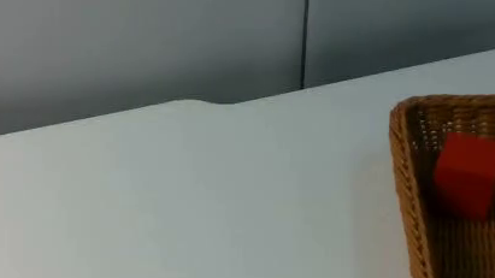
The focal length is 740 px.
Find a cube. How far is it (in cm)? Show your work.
Pixel: (469, 175)
Edges: (455, 215), (477, 136)
Apparent size = √((477 - 455)² + (215 - 136)²) = 82 px
Physical size ≈ 7.0 cm
Distance from the camera = focal length × physical size / apparent size = 740 × 7.0 / 82 = 63.2 cm
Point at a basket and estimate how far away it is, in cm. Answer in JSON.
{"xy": [408, 196], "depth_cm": 59.2}
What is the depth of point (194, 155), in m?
0.74
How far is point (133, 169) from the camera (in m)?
0.73
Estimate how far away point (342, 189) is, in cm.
68.6
